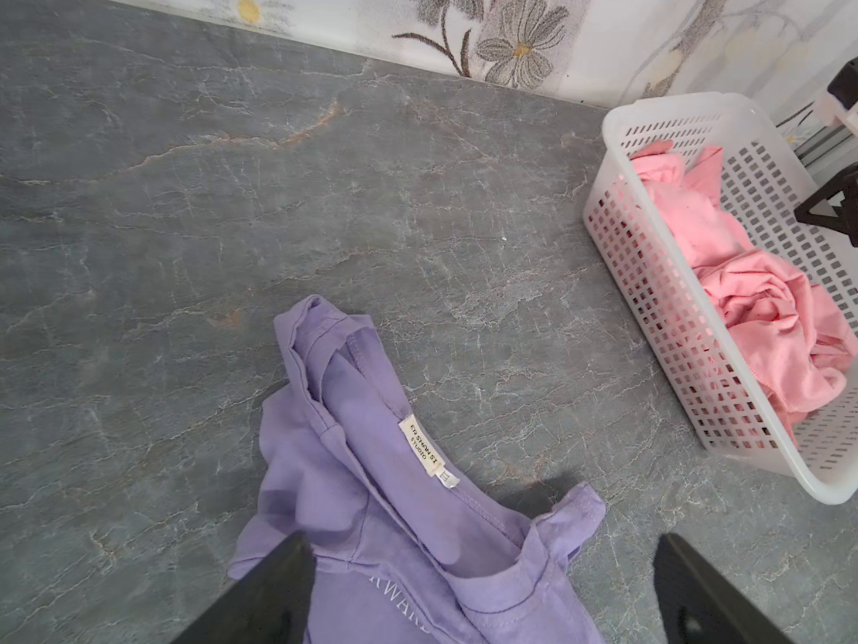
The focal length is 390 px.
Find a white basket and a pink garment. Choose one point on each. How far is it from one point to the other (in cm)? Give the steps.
White basket: pixel (847, 437), depth ~ 36.3 cm
Pink garment: pixel (788, 327), depth ~ 38.3 cm
Offset in the image plane ~ 10.3 cm
Depth offset = 38.3 - 36.3 = 2.0 cm
Straight-line distance = sqrt(offset in the image plane**2 + depth offset**2) = sqrt(10.3**2 + 2.0**2) = 10.5 cm
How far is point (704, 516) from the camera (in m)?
0.372
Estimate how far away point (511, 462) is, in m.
0.321
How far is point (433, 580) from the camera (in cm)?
25.2
